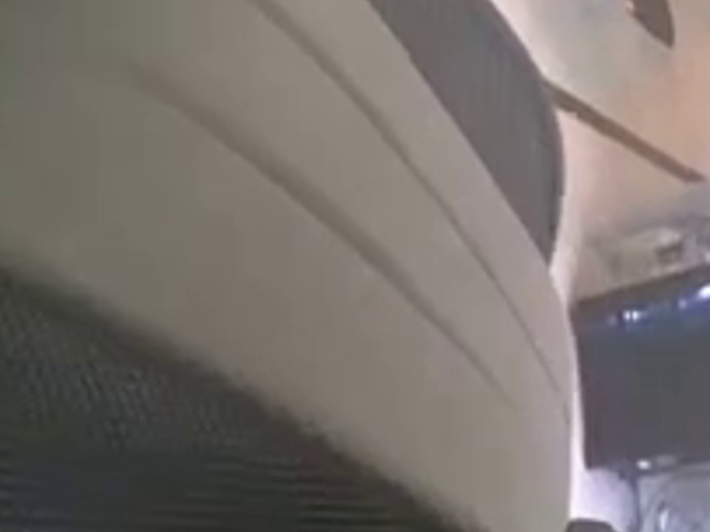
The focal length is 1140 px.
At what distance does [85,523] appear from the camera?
118 mm

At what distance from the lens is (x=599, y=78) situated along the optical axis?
357.5cm

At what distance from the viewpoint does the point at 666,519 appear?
3.074m

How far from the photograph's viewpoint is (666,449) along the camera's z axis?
277.7cm

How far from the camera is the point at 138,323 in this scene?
0.084 meters

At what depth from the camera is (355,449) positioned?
0.288ft

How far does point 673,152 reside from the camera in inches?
155.77

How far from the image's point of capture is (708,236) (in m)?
3.088
